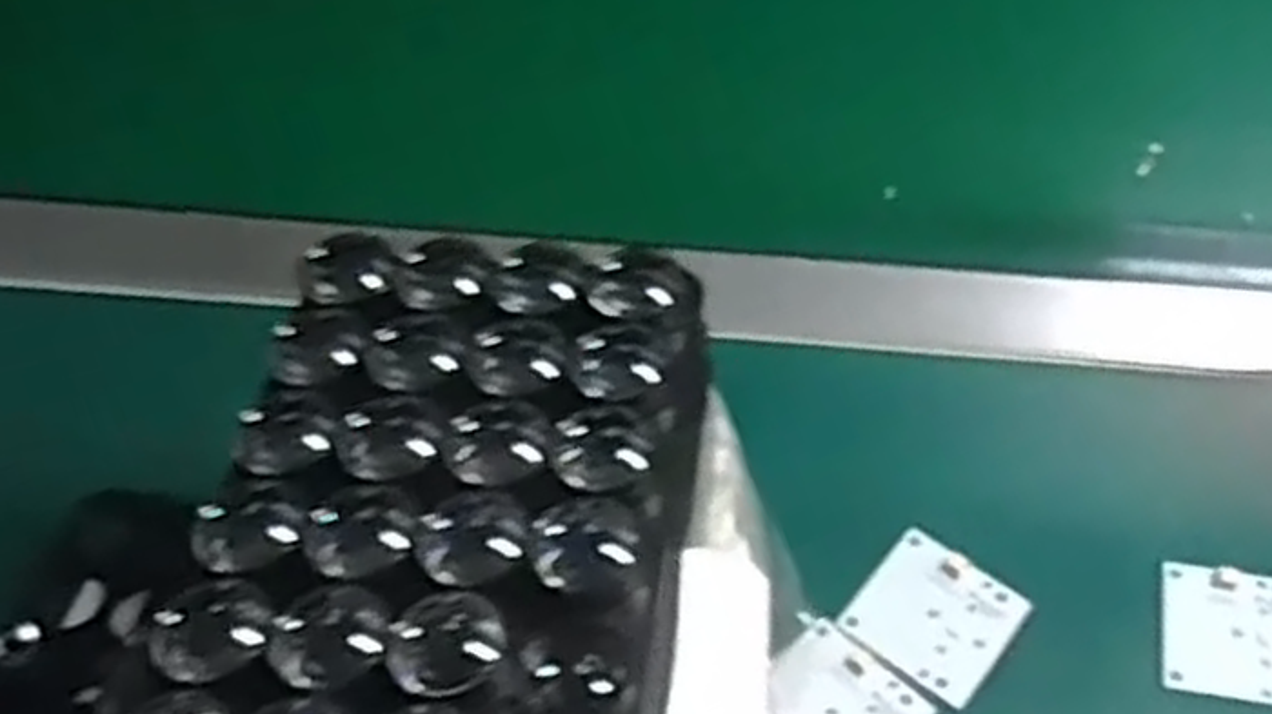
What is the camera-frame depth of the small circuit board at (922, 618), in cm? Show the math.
Edges: (872, 573), (998, 661)
True size across the view ≈ 5.0 cm
Apparent size = √((998 − 872)² + (661 − 573)²) = 154 px
Focal length ≈ 1370 px
Depth = focal length × true size / apparent size = 1370 × 5.0 / 154 = 44.5 cm
